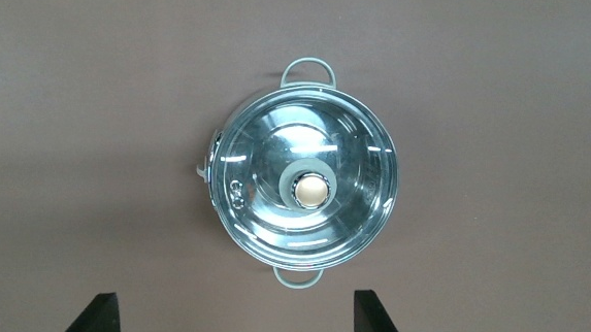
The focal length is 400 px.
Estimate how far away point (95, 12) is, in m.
0.618
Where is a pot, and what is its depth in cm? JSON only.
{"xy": [305, 188], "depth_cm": 49.1}
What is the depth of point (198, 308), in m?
0.680
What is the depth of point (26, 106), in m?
0.633
